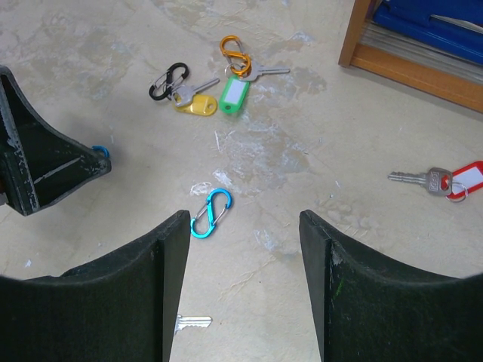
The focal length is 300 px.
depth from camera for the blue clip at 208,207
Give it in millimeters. 280
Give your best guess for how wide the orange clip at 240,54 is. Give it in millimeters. 20
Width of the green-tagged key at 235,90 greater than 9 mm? Yes
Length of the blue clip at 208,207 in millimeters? 52
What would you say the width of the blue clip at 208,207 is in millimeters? 19
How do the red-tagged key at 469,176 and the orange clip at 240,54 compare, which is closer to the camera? red-tagged key
